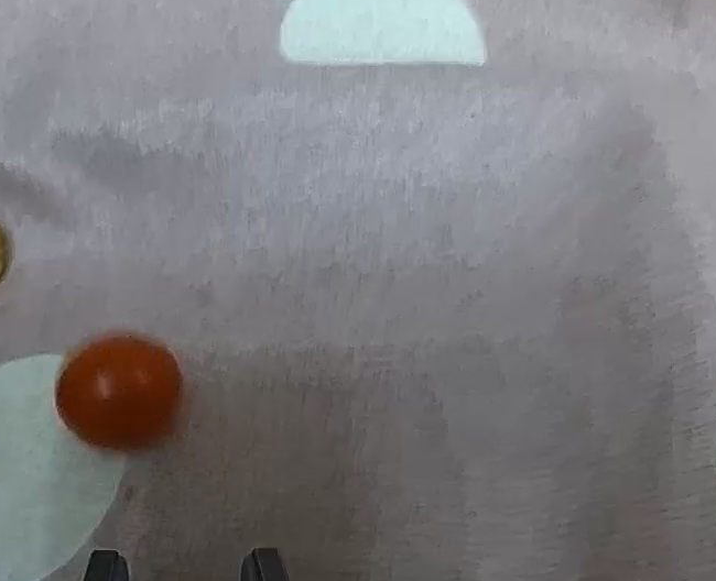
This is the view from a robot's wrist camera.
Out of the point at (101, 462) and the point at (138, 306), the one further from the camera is the point at (138, 306).
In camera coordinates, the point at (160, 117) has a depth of 19.5 centimeters.
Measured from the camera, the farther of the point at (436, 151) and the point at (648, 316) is the point at (436, 151).
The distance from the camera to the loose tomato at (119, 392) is 14.4 centimeters.
